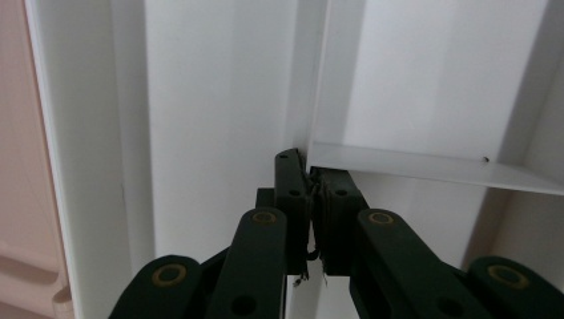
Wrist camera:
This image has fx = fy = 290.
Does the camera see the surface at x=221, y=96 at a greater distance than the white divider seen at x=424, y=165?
Yes.
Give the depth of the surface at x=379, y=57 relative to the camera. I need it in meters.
Somewhere near 0.132 meters.
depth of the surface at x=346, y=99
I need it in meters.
Maybe 0.142 meters.
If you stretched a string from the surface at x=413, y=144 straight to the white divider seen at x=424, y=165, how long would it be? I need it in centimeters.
Roughly 2.8 centimeters in a straight line.
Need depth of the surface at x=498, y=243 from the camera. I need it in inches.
Around 6.2 inches.
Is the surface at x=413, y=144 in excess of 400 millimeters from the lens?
No.
